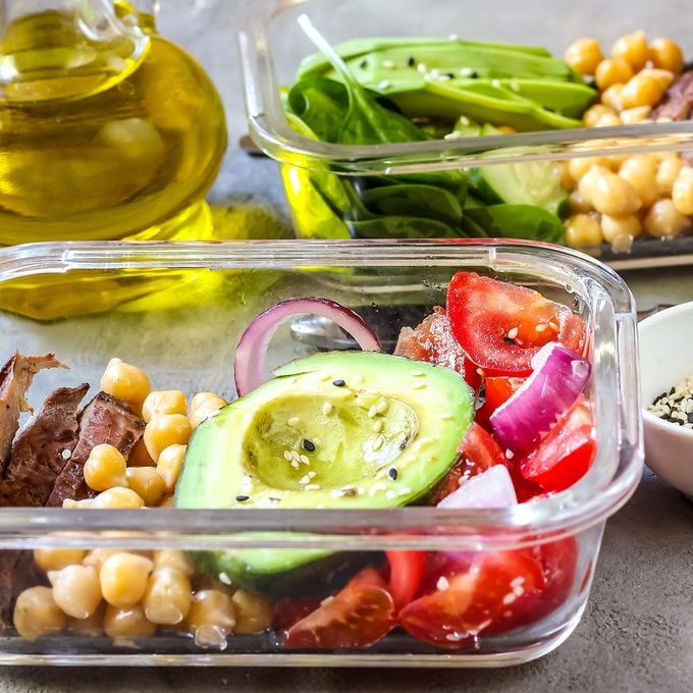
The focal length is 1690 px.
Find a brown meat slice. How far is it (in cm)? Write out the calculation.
Pixel: (96, 433)
Edge pixels: (49, 505), (124, 403)
Size in the image = sqrt((124 - 49)**2 + (505 - 403)**2) = 127 px
Real size ~ 3.3 cm
Distance from the camera = focal length * real size / size in the image = 1690 * 3.3 / 127 = 43.9 cm
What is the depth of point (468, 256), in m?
0.445
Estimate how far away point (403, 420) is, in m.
0.399
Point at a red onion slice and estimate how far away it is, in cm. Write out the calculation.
Pixel: (269, 325)
Edge pixels: (235, 357), (354, 312)
Size in the image = sqrt((354 - 235)**2 + (357 - 312)**2) = 127 px
Real size ~ 3.4 cm
Distance from the camera = focal length * real size / size in the image = 1690 * 3.4 / 127 = 45.2 cm
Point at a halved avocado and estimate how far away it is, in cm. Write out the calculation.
Pixel: (324, 447)
Edge pixels: (177, 507), (465, 384)
Size in the image = sqrt((465 - 177)**2 + (507 - 384)**2) = 313 px
Real size ~ 7.4 cm
Distance from the camera = focal length * real size / size in the image = 1690 * 7.4 / 313 = 40.0 cm
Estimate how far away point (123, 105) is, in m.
0.519
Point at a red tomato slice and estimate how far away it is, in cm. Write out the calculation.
Pixel: (476, 599)
Edge pixels: (409, 631), (541, 567)
Size in the image = sqrt((541 - 409)**2 + (631 - 567)**2) = 147 px
Real size ~ 3.2 cm
Distance from the camera = focal length * real size / size in the image = 1690 * 3.2 / 147 = 36.8 cm
